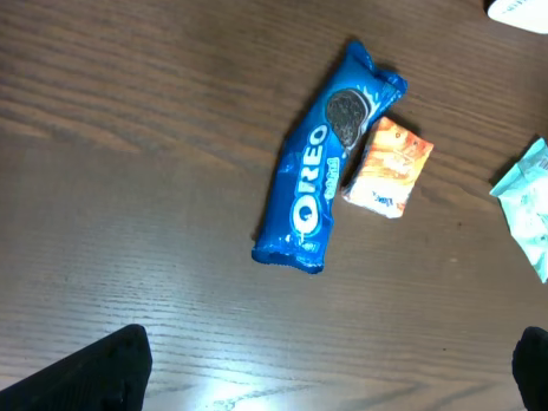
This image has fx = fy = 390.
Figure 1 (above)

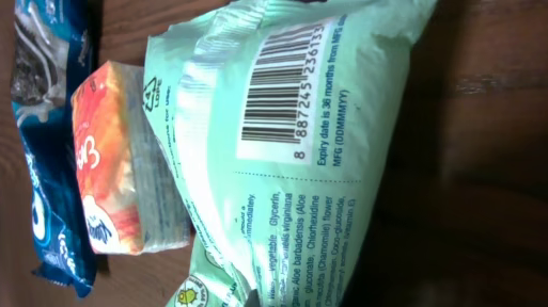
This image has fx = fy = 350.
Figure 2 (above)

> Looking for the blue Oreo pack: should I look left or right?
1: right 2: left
2: left
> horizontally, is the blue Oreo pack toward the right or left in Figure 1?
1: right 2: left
1: right
